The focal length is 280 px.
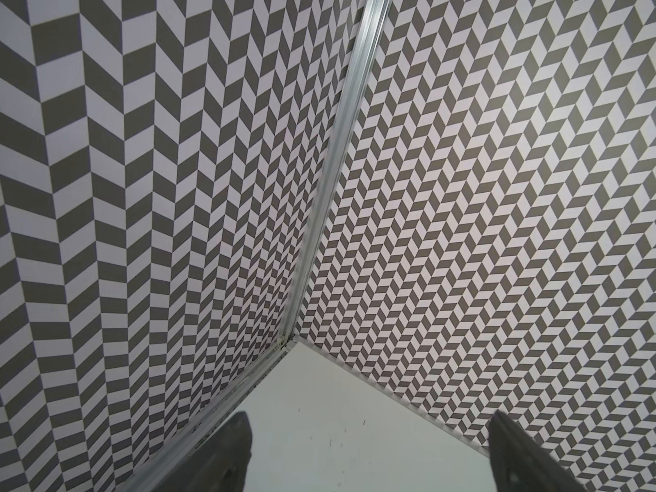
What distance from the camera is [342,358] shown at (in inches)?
27.42

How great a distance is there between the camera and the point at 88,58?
0.214 metres

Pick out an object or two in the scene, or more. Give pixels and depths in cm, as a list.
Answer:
- patterned walls (537, 213): 44.3 cm

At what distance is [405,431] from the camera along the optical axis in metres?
0.595

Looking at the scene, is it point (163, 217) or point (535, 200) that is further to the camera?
point (535, 200)

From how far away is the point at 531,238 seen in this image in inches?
17.94

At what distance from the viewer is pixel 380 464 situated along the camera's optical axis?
1.696 feet

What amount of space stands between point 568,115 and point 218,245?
551 mm

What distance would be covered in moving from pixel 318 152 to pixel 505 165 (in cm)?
32.9

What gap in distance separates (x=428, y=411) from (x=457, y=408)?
71 mm

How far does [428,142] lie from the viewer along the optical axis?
0.490 metres

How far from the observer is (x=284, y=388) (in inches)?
23.54

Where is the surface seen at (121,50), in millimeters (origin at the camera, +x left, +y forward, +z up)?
(145, 226, 129)

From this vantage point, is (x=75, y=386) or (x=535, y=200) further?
(x=535, y=200)

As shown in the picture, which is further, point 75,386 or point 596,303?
point 596,303

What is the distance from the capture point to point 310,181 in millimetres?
549

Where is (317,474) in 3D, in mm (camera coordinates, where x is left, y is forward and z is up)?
(20, 477, -388)

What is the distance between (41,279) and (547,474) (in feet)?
1.093
